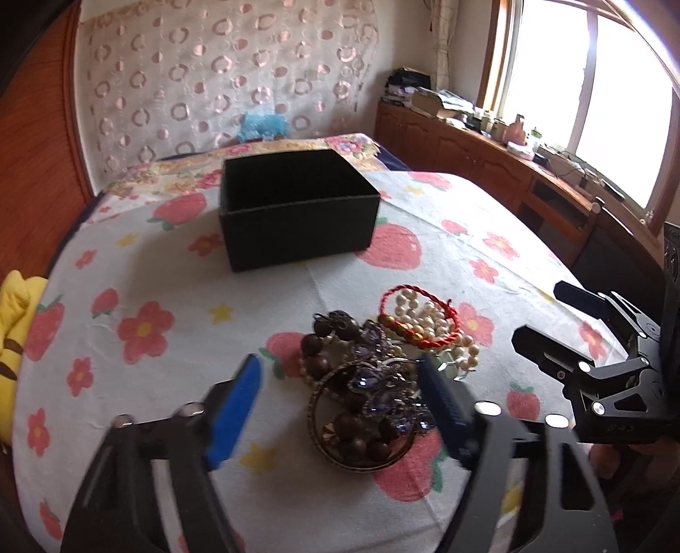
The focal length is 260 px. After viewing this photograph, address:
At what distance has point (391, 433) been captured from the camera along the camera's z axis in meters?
0.118

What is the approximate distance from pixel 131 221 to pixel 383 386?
347mm

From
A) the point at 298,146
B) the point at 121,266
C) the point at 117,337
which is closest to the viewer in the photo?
the point at 117,337

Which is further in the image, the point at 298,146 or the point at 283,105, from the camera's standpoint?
the point at 283,105

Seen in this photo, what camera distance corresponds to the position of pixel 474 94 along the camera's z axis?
1356 mm

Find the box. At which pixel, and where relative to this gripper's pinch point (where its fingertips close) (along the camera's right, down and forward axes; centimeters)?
(298,220), offset (-3.1, -8.6, 6.0)

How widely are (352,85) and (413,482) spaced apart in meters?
2.314

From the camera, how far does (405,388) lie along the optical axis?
0.115 m

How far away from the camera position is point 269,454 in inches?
4.66

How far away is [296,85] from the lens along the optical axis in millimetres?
1535

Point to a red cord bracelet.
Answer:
[419, 315]

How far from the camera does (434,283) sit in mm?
221

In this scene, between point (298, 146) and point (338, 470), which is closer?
point (338, 470)

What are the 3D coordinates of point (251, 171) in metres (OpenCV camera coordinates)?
(-0.097, -0.130, 0.256)

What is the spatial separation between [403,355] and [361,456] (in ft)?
0.190

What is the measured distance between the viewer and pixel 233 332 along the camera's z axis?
0.554 feet

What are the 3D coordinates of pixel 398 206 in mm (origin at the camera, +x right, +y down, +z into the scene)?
(73, -104, 310)

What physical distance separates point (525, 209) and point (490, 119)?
764mm

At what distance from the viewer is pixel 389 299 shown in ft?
0.665
